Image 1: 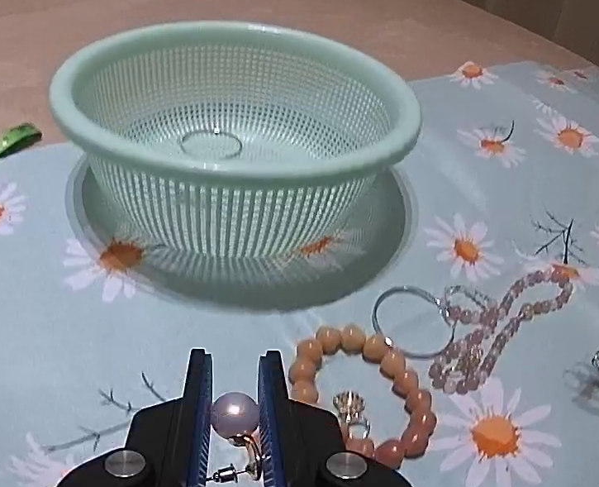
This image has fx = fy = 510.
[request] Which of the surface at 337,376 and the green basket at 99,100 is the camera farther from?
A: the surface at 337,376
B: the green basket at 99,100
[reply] B
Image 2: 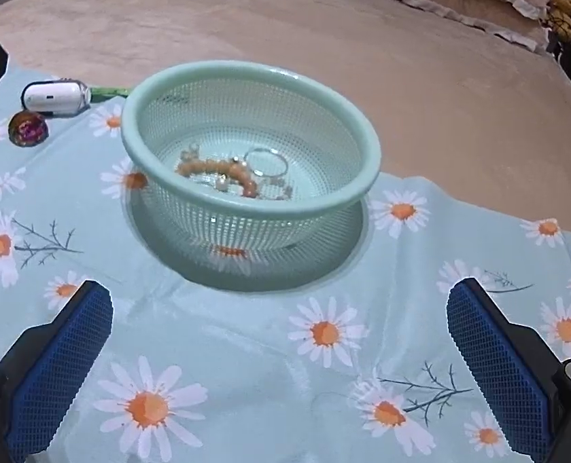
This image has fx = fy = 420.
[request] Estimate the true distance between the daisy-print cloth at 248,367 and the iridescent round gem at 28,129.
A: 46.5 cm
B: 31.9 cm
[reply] B
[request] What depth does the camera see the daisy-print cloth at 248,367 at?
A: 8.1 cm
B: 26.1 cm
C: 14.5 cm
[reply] B
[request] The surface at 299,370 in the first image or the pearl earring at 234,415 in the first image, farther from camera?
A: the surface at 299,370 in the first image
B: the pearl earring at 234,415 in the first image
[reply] A
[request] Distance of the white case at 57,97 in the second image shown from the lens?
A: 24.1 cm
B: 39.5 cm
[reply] B
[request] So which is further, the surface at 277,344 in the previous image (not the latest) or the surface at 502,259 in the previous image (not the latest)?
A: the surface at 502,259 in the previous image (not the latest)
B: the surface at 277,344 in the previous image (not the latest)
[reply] A
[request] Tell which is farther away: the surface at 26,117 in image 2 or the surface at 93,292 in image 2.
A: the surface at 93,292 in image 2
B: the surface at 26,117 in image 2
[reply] B
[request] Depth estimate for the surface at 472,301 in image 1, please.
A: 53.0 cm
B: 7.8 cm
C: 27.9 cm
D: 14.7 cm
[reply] C
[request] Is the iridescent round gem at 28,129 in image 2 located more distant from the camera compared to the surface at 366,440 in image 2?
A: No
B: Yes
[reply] B
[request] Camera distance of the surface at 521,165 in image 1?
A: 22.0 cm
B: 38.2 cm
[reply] B
